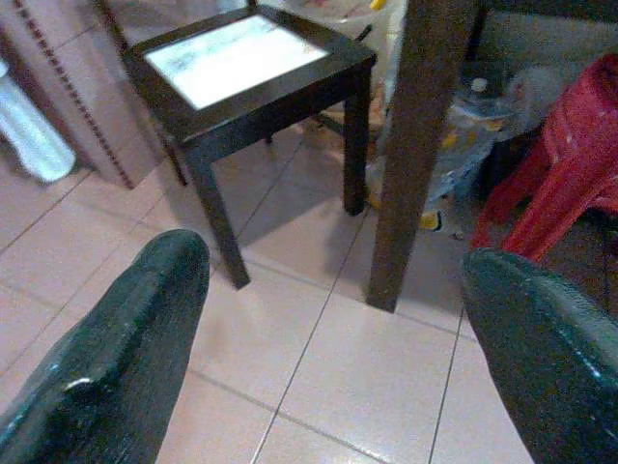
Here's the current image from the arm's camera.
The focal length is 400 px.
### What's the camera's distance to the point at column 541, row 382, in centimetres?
7.0

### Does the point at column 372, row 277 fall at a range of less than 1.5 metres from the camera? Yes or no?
Yes.

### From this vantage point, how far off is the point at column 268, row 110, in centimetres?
61.1

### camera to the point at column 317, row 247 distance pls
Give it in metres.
0.946

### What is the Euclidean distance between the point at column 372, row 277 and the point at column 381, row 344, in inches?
5.7

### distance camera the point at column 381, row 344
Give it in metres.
0.793

